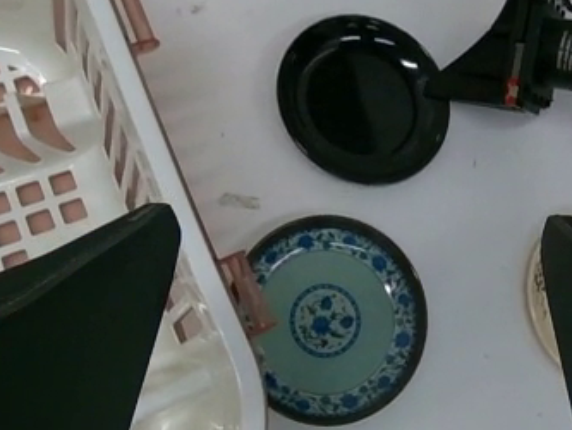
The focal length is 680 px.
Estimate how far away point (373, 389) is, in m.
0.492
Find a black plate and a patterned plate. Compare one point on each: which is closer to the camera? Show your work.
Black plate: pixel (361, 97), depth ≈ 57.1 cm
Patterned plate: pixel (335, 319), depth ≈ 50.8 cm
Comparison: 50.8 < 57.1
Closer to the camera: patterned plate
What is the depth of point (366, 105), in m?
0.569
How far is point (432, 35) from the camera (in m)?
0.622
